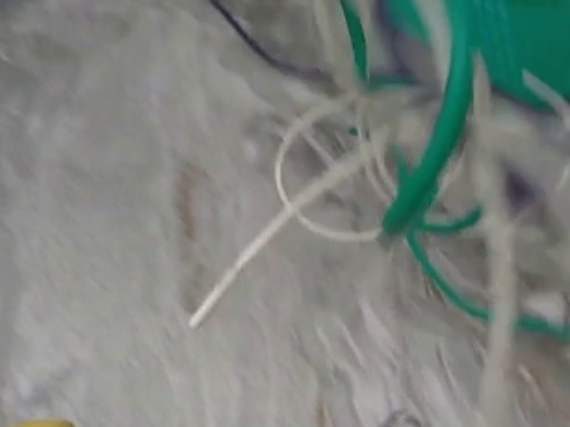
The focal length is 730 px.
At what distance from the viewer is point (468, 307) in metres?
0.329

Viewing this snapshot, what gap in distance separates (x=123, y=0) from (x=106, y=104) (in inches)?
6.27

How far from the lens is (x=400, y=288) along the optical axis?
344 millimetres

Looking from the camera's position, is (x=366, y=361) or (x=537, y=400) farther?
(x=366, y=361)

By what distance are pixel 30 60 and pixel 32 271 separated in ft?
0.768

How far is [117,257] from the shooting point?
0.394 m

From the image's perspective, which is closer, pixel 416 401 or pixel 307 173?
pixel 416 401

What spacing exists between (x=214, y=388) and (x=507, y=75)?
246 millimetres

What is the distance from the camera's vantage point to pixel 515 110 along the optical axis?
1.400 ft

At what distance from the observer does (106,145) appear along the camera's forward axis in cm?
46.8

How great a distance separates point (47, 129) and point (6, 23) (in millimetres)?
183

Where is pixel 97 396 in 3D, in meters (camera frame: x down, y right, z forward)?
(0.080, -0.081, 0.331)

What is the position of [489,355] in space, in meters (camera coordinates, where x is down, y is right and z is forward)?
(0.061, 0.088, 0.310)

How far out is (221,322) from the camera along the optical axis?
0.349 m

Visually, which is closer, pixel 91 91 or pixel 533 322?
pixel 533 322

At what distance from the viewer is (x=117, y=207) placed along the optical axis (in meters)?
0.423

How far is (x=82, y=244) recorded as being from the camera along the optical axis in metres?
0.406

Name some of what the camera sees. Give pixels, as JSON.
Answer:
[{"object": "cables", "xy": [394, 99]}]
